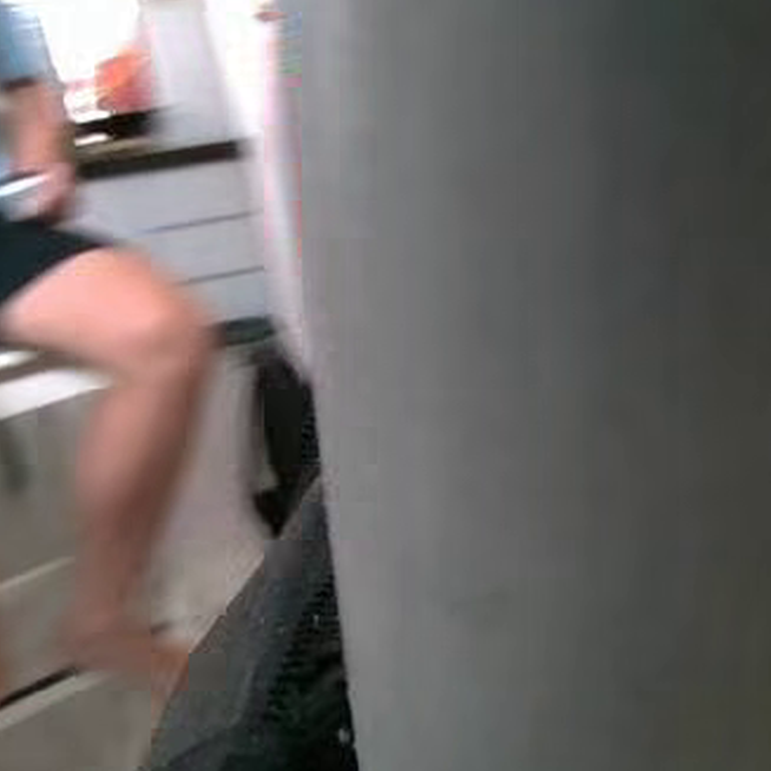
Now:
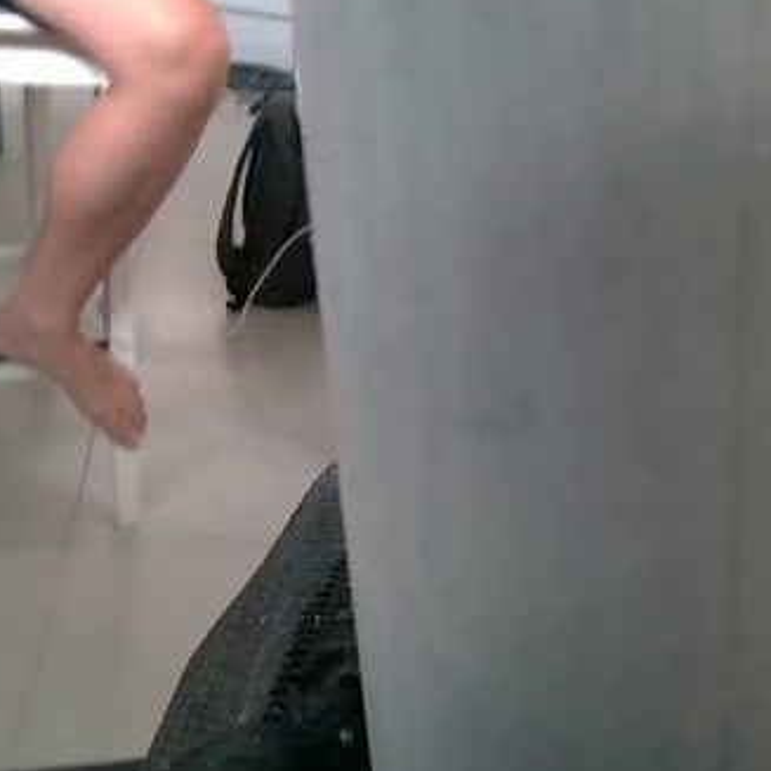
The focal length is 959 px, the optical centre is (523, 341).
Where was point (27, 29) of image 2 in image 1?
[23, 360]
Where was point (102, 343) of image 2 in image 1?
[156, 627]
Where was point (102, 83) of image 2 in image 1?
[102, 386]
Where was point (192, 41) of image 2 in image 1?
[177, 322]
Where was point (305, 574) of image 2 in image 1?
on the gripper
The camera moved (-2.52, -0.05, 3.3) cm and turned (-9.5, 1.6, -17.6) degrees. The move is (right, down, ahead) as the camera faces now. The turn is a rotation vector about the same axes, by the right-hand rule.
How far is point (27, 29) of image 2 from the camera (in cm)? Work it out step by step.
Same point in image 1: (23, 360)
Lens distortion: small
Without the rotation = (23, 360) rotated by (9.5, -1.6, 17.6) degrees = (19, 38)
Disparity in y = 38 - 29 = 9 px, too small to triangulate
Estimated depth: about 95.5 cm
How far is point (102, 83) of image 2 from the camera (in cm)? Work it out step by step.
Same point in image 1: (102, 386)
Lens distortion: small
Without the rotation = (102, 386) rotated by (9.5, -1.6, 17.6) degrees = (93, 90)
Disparity in x = 93 - 102 = -9 px, too small to triangulate
Estimated depth: about 98.5 cm
